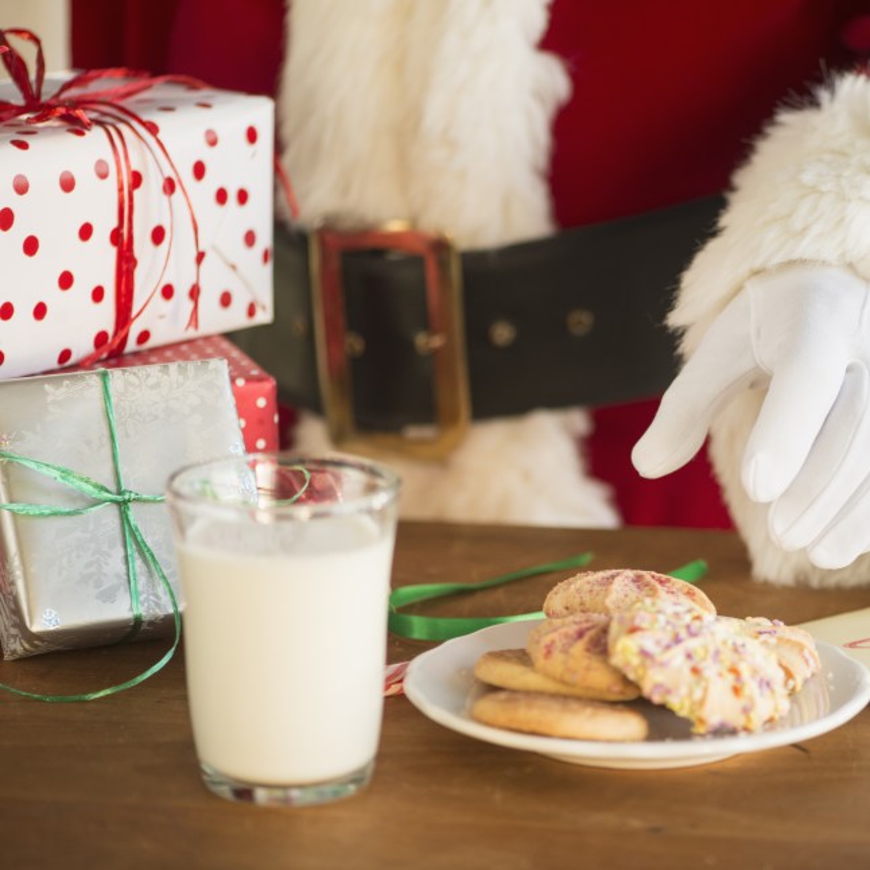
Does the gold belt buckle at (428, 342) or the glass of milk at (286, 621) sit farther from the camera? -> the gold belt buckle
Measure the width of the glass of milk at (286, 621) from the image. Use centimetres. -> I'd estimate 6.8 cm.
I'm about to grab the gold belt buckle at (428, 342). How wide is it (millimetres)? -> About 79 mm.
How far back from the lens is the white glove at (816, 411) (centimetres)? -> Looks like 79.7 cm.
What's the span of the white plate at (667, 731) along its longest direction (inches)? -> Maybe 6.2 in.
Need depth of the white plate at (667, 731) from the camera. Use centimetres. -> It's roughly 69.3 cm from the lens.
